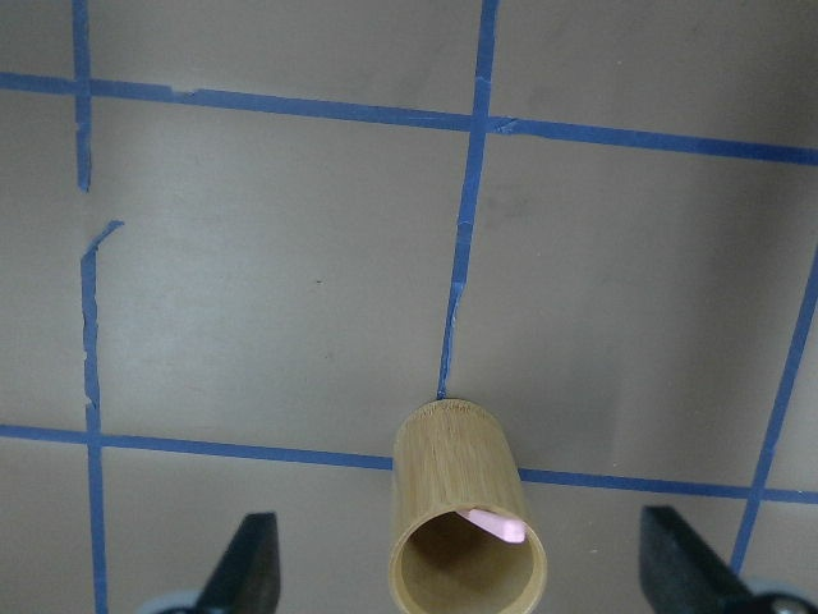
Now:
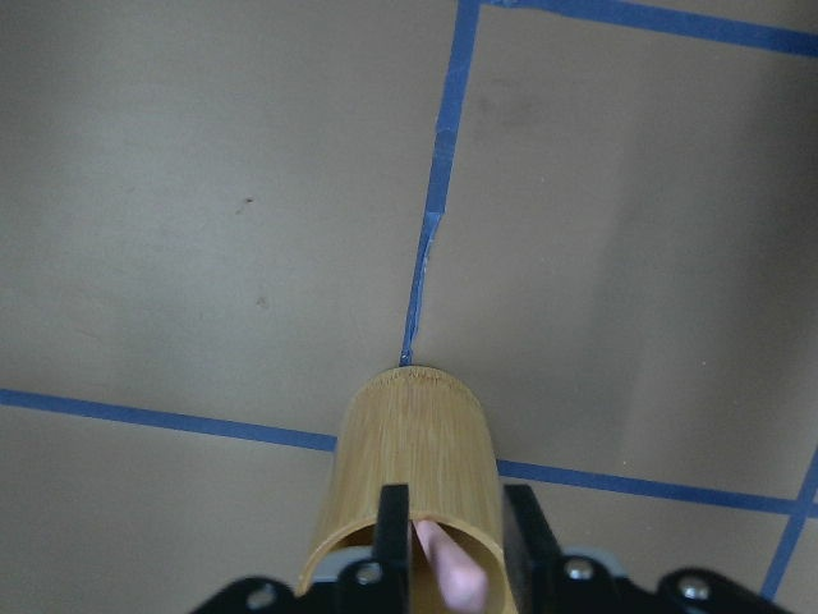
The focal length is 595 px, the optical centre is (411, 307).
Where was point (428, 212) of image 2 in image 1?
[454, 283]
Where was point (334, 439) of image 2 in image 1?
[390, 459]
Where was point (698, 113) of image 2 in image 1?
[650, 201]
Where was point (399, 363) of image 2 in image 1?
[436, 398]
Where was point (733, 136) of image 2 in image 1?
[677, 216]
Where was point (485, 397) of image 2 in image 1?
[503, 419]
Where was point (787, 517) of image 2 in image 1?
[746, 500]
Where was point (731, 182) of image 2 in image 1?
[679, 249]
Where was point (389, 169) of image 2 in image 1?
[423, 253]
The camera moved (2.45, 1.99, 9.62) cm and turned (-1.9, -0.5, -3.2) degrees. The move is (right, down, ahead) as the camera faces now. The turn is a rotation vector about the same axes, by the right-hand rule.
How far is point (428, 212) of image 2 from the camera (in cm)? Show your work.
Match in image 1: (454, 283)
Lens distortion: small
With the camera's turn undone = (454, 283) rotated by (1.9, 0.5, 3.2) degrees = (461, 266)
Shift in y = 266 - 212 = 54 px
Pixels from centre = 266 - 307 = -41 px
Depth = (focal length * move down - pixels from centre * move ahead) / shift = (595 * 1.99 - (-41) * 9.62) / 54 = (1184.05 - (-394.42)) / 54 = 1578.47 / 54 = 29.2 cm
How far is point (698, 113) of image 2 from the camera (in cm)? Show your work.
Match in image 1: (650, 201)
Lens distortion: small
With the camera's turn undone = (650, 201) rotated by (1.9, 0.5, 3.2) degrees = (664, 194)
Shift in y = 194 - 113 = 81 px
Pixels from centre = 194 - 307 = -113 px
Depth = (focal length * move down - pixels from centre * move ahead) / shift = (595 * 1.99 - (-113) * 9.62) / 81 = (1184.05 - (-1087.06)) / 81 = 2271.11 / 81 = 28.0 cm
